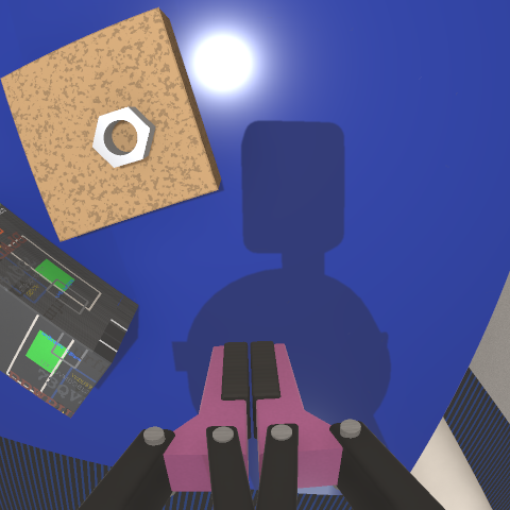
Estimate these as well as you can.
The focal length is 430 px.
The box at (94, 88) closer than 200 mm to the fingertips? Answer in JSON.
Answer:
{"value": true}
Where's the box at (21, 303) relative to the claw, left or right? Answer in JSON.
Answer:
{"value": "left"}
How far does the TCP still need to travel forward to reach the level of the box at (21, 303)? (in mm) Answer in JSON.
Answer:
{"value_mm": 68}
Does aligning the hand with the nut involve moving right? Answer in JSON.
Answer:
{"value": false}
